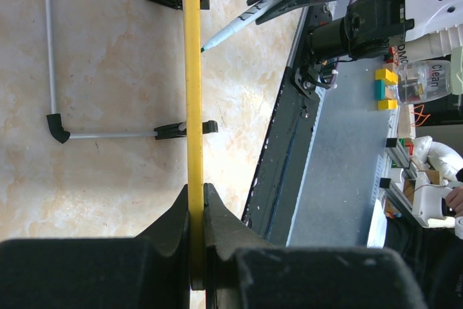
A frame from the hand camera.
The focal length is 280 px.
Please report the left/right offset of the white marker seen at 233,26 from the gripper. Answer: 3 cm right, approximately.
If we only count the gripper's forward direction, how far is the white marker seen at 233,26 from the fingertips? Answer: Around 15 cm to go.
